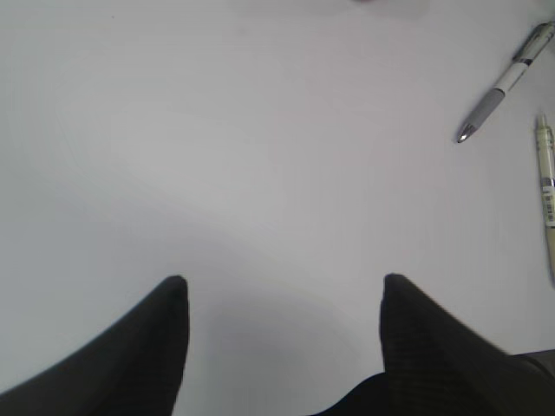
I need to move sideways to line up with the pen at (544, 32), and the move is 212 mm right.
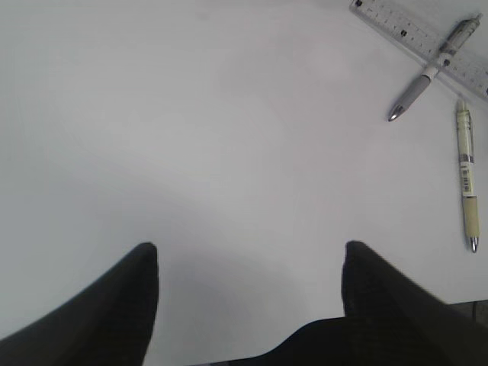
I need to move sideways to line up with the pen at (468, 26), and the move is 205 mm right.
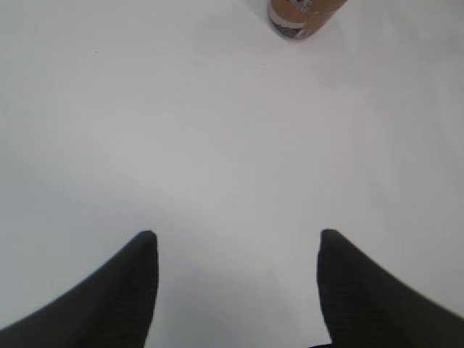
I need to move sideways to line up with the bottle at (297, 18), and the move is 52 mm right.
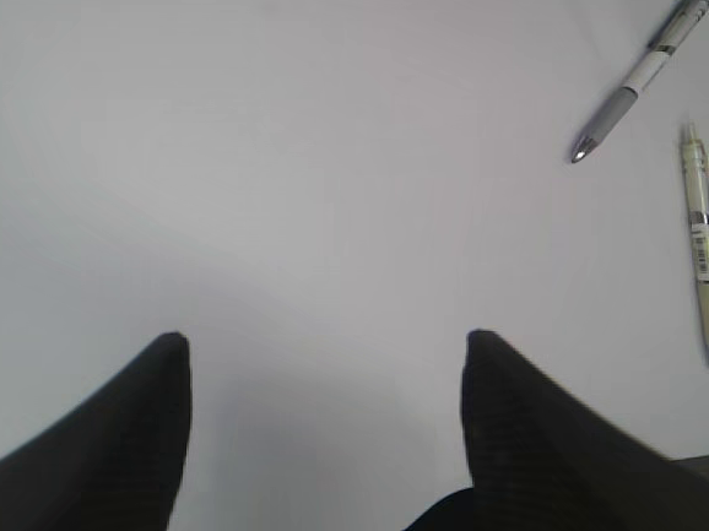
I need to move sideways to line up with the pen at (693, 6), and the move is 216 mm right.
